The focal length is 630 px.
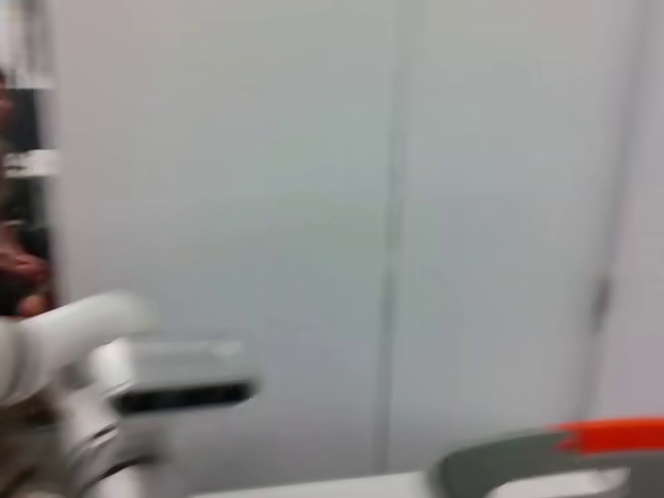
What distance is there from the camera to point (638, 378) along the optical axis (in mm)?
704

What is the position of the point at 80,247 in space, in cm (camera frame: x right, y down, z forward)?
(-31.9, -0.7, 78.4)

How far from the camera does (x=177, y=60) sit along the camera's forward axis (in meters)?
0.724

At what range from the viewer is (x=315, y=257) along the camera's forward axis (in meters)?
0.780

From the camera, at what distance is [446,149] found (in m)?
0.741

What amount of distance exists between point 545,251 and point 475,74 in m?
0.228

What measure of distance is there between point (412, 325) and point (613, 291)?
0.784 feet

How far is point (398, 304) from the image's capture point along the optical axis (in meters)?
0.795

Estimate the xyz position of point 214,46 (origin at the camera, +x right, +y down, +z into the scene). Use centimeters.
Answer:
(-14.1, -23.6, 72.0)

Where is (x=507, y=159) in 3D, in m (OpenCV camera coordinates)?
(0.199, -0.110, 0.740)

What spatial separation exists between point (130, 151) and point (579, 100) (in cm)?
52.4

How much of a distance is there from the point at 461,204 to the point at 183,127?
343 mm

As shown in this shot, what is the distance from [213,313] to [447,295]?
298mm

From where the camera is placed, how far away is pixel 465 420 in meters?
0.833

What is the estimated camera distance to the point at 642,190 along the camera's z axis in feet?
2.262

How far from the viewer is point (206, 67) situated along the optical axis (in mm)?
726

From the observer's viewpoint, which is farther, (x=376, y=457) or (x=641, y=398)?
(x=376, y=457)

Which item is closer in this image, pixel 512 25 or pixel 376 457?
pixel 512 25

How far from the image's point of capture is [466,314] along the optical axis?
2.608 feet

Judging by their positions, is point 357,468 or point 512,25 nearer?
point 512,25
